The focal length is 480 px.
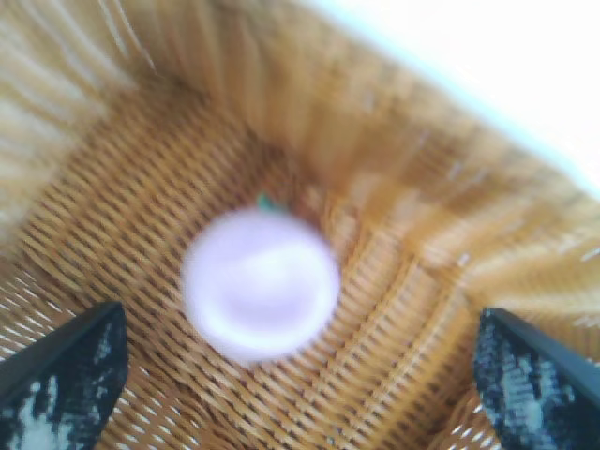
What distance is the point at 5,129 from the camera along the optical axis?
0.844 ft

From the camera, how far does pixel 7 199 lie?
27.6cm

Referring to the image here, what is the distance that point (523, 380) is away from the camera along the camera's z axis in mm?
100

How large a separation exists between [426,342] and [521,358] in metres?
0.19

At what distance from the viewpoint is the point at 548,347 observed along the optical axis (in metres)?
0.10

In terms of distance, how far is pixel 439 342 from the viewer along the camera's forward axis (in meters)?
0.28

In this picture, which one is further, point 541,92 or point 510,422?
point 541,92

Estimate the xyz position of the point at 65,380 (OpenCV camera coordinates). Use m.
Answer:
(-0.045, 0.031, 0.092)

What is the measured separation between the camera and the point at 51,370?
87mm

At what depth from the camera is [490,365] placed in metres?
0.12

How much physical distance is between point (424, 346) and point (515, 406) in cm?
18.1

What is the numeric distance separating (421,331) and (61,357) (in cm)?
22.7

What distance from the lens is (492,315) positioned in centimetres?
11.5

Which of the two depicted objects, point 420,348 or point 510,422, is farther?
point 420,348

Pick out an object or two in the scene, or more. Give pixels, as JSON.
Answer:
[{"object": "peach", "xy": [261, 284]}]

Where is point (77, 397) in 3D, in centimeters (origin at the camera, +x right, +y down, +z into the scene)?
(-4.5, 3.7, 9.7)

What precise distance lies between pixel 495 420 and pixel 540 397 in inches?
0.83
